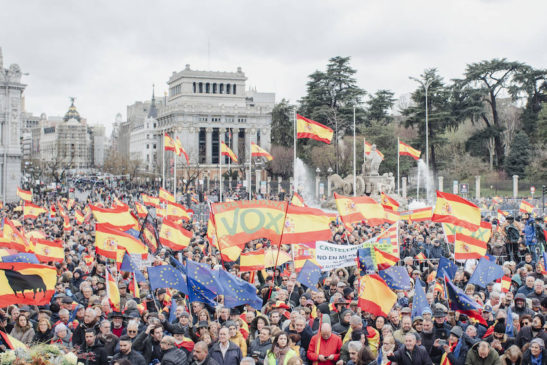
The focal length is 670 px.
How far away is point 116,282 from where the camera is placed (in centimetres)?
1341

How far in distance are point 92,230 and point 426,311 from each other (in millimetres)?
19305

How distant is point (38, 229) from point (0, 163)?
37804 mm

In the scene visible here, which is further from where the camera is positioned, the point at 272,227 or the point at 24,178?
the point at 24,178

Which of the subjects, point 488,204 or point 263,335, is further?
point 488,204

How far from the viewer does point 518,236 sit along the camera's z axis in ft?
63.7

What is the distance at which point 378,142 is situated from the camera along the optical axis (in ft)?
211

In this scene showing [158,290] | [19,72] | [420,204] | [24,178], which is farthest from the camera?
[24,178]

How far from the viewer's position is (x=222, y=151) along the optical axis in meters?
39.0

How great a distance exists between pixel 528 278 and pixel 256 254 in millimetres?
5032

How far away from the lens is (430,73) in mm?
61041

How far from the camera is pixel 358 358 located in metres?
7.36

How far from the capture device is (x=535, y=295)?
1095 cm

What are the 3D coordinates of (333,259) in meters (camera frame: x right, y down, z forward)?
(1.07, 1.38, 12.00)

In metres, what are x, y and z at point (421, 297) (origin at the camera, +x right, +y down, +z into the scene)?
(2.09, 1.63, 9.44)

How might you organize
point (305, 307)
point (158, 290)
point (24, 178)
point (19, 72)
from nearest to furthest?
point (305, 307), point (158, 290), point (19, 72), point (24, 178)

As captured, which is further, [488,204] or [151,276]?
[488,204]

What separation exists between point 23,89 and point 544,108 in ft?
150

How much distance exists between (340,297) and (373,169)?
31478 millimetres

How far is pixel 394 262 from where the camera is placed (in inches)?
511

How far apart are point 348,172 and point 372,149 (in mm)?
21353

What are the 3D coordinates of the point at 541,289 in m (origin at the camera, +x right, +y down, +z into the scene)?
(4.46, 1.79, 10.95)

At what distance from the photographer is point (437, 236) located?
21.4 meters
